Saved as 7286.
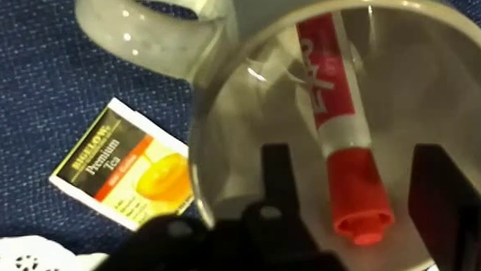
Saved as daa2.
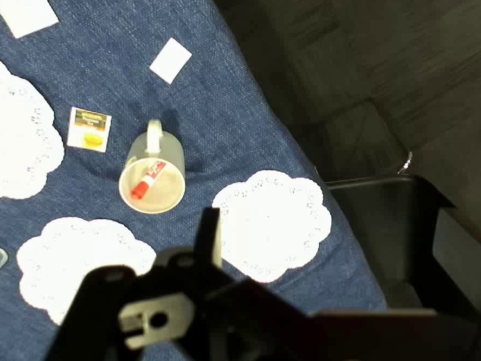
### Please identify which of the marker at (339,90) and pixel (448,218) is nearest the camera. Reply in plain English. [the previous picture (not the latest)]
I'd say pixel (448,218).

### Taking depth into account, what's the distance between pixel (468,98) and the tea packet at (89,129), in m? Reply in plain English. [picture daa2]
Estimated: 1.536 m.

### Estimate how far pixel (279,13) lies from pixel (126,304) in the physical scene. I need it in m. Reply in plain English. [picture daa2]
About 1.378 m, straight-line.

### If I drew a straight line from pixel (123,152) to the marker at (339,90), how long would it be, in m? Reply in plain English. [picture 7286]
Best guess: 0.139 m.

